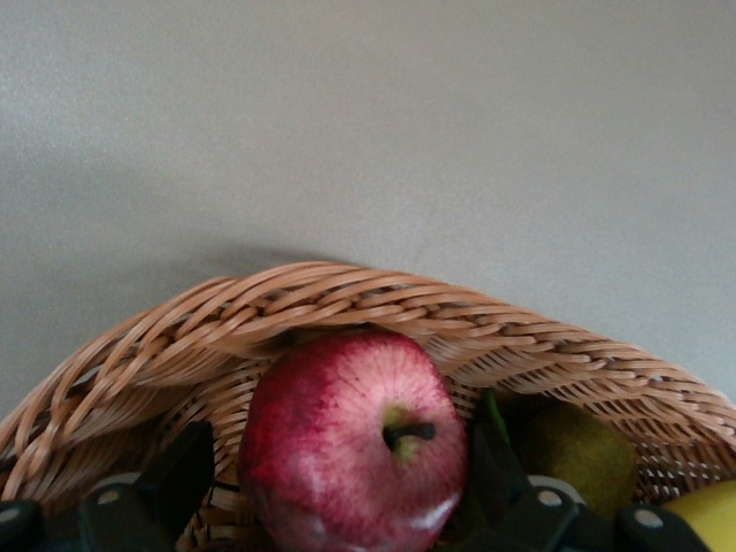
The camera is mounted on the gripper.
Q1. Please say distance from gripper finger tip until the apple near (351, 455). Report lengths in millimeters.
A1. 44 mm

